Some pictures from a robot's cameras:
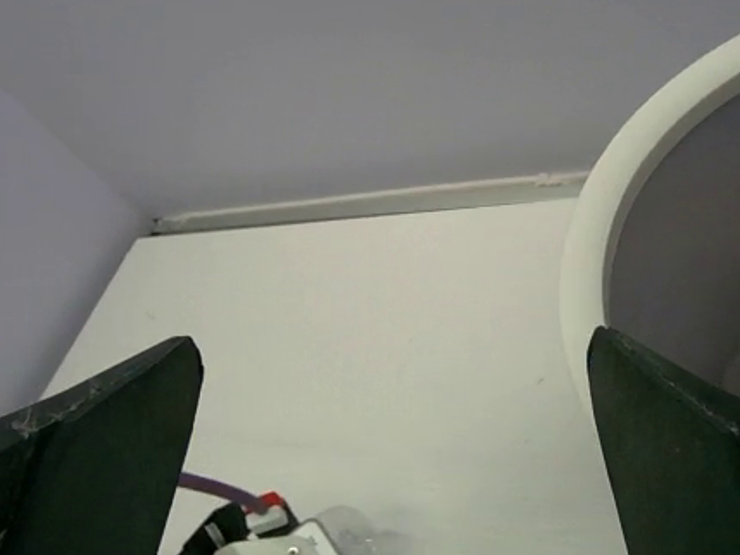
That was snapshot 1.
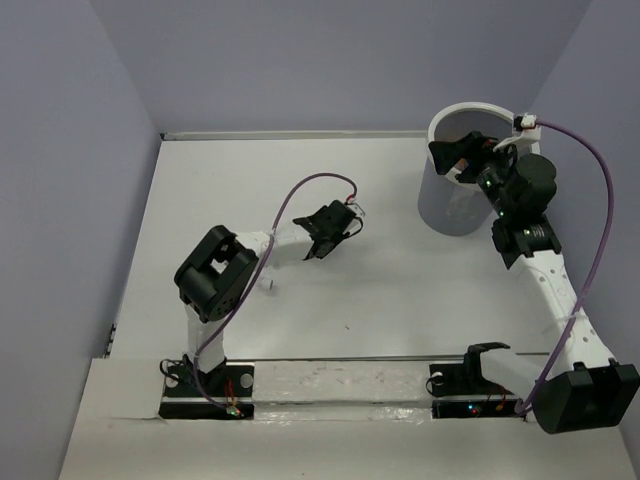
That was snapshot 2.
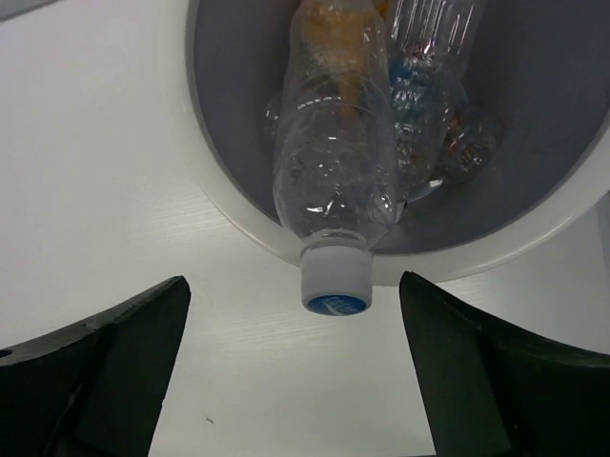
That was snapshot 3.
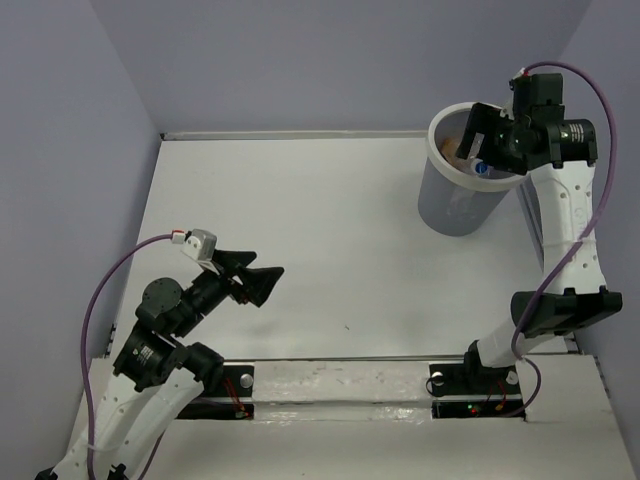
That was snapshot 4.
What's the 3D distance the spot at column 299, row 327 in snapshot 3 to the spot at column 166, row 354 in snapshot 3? The distance separating the spot at column 299, row 327 in snapshot 3 and the spot at column 166, row 354 in snapshot 3 is roughly 387 mm.
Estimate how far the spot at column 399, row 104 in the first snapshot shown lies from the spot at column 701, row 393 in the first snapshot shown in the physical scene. In the real scene, the spot at column 701, row 393 in the first snapshot shown and the spot at column 399, row 104 in the first snapshot shown are separated by 594 mm, point to point.
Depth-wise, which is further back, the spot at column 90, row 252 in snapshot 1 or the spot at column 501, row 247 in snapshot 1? When the spot at column 90, row 252 in snapshot 1 and the spot at column 501, row 247 in snapshot 1 are compared by camera distance, the farther is the spot at column 90, row 252 in snapshot 1.
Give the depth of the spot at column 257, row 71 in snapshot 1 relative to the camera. The spot at column 257, row 71 in snapshot 1 lies at roughly 692 mm from the camera.
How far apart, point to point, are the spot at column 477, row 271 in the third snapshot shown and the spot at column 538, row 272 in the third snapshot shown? The spot at column 477, row 271 in the third snapshot shown and the spot at column 538, row 272 in the third snapshot shown are 309 mm apart.
